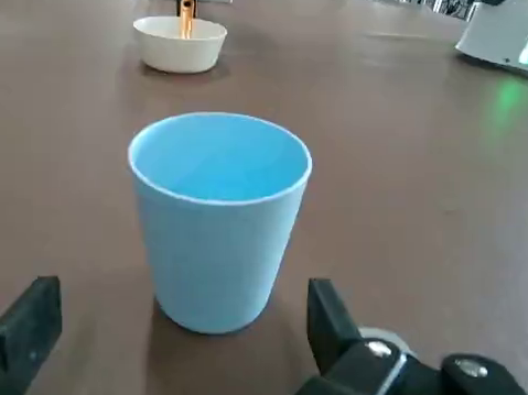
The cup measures 6.6 centimeters across.
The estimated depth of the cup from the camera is 15.6 centimeters.
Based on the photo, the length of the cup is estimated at 10.1 centimeters.
